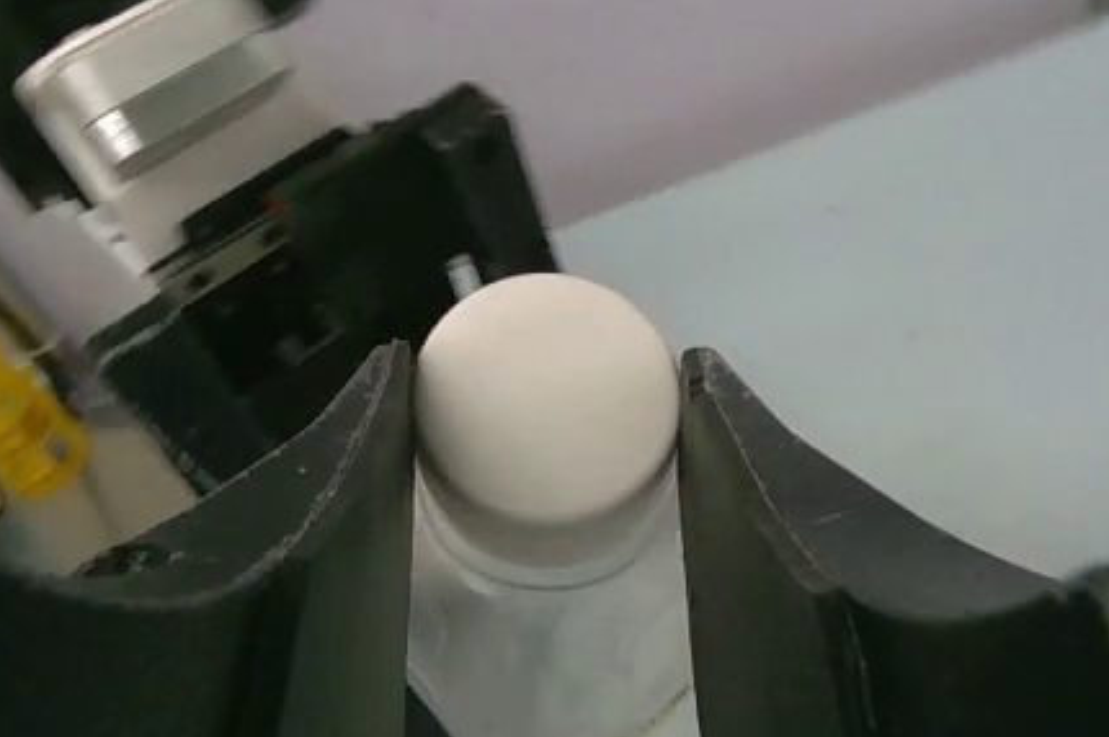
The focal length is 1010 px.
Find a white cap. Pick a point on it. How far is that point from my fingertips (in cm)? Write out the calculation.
Where the fingertips would meet: pixel (555, 363), depth ≈ 14.9 cm
White cap: pixel (542, 382), depth ≈ 14.0 cm
Ahead = object depth - fingertip depth = 14.0 - 14.9 = -0.9 cm
Right of the fingertips ≈ -0.2 cm
Down from the fingertips ≈ 0.2 cm
Total distance = √(ahead² + right² + down²) = √((-0.9)² + (-0.2)² + 0.2²) = 0.9 cm
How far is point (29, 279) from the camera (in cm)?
83.2
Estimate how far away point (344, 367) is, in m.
0.280
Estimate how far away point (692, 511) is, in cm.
11.8
